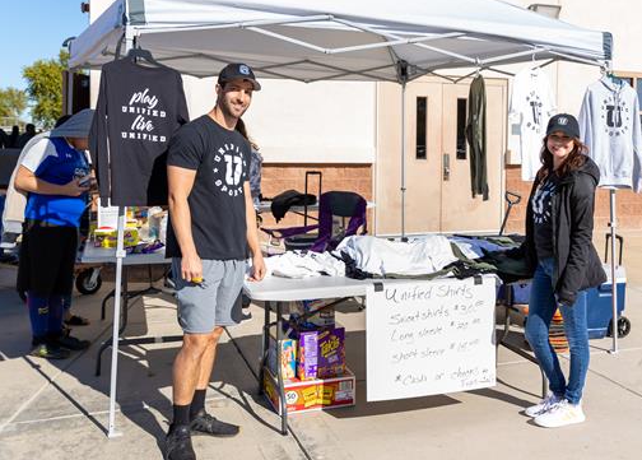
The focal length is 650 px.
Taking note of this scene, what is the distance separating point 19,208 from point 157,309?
5.44 ft

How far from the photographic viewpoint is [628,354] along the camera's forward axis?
5.20 m

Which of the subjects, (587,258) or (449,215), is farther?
(449,215)

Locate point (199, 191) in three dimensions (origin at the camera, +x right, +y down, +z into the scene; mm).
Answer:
(-613, -192, 3260)

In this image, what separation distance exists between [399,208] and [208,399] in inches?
288

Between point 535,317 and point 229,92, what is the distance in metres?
2.20

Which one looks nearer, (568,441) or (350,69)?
(568,441)

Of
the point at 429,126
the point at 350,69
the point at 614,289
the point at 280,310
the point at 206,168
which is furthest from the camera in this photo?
the point at 429,126

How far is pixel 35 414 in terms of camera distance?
13.2 feet

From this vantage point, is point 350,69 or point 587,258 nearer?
point 587,258

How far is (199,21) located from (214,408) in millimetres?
2372

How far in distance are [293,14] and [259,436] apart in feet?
8.36

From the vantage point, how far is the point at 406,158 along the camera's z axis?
11.0 metres

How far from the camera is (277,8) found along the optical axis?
3964mm

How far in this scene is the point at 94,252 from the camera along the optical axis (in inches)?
188

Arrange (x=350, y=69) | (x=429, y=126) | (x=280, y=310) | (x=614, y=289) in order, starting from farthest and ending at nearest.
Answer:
1. (x=429, y=126)
2. (x=350, y=69)
3. (x=614, y=289)
4. (x=280, y=310)

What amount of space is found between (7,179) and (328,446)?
7046 millimetres

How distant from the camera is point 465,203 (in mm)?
11465

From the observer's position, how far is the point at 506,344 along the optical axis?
4546 mm

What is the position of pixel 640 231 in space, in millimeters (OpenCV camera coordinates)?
(6105, 26, 12382)

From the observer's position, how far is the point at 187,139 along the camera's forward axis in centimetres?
318

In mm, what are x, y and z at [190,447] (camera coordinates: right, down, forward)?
(-681, 1136, 3343)

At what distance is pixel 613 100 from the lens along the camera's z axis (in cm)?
523
